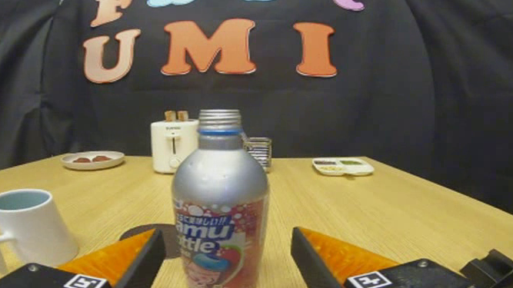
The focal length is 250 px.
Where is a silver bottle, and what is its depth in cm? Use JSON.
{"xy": [220, 206], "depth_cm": 14.9}
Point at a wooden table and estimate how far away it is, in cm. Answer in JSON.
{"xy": [413, 206], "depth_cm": 32.5}
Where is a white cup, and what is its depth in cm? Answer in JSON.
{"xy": [28, 227], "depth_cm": 18.2}
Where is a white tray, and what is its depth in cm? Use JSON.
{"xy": [342, 167], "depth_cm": 59.0}
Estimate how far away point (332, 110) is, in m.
0.860
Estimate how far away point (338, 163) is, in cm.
63.7
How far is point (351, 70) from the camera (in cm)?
83.1
